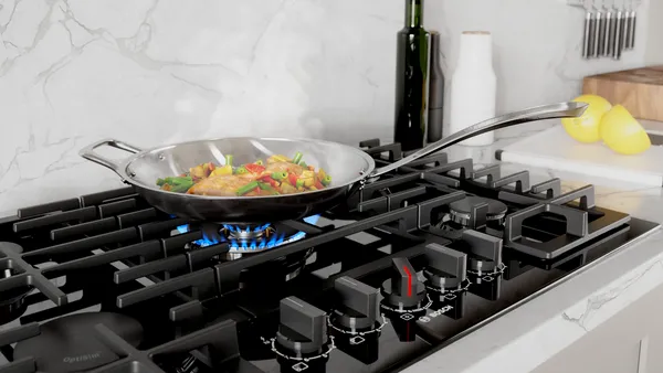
line length the food in pan at x=250, y=178 to the lemon at x=587, y=119: 0.670 m
viewer distance to the burner cap at x=474, y=201: 1.248 m
grip width for the lemon at x=587, y=119: 0.074 m
